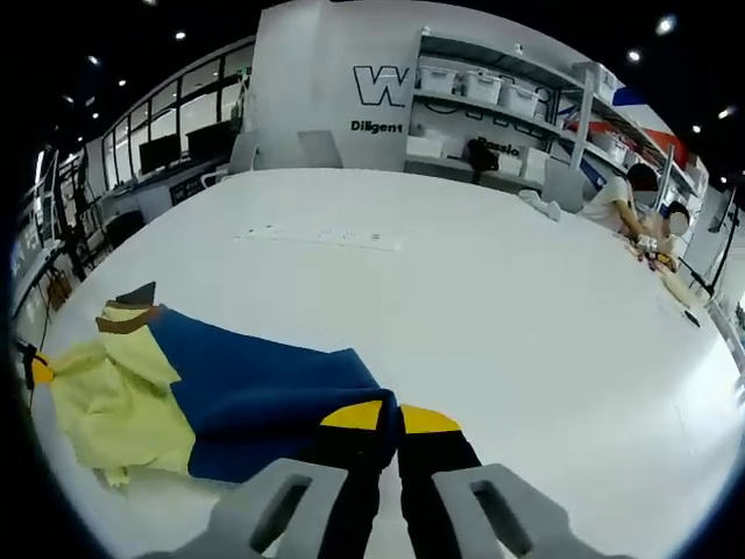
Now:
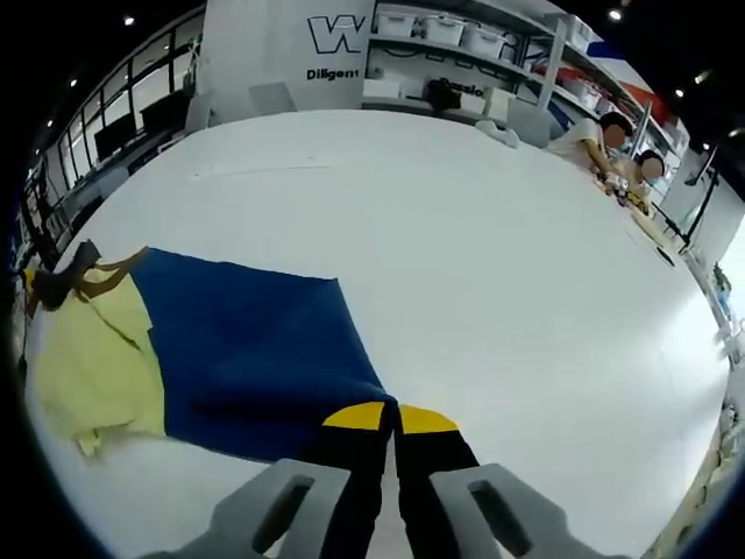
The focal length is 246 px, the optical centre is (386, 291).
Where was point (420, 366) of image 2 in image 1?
hidden
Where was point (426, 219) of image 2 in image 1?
[494, 322]
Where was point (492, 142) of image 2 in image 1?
[534, 213]
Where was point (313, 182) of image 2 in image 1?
[383, 268]
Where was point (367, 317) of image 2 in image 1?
hidden
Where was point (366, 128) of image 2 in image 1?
[420, 200]
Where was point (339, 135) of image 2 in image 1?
[396, 207]
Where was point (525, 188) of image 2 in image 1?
[572, 273]
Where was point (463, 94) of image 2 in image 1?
[501, 155]
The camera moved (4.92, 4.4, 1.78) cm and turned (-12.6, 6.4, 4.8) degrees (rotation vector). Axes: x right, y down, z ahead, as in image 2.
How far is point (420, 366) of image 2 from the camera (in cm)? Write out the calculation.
Same point in image 1: hidden, so can't triangulate
Estimated depth ≈ 14.6 cm
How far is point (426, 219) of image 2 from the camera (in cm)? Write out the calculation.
Same point in image 1: (494, 322)
Lens distortion: too large to triangulate
Estimated depth ≈ 24.9 cm
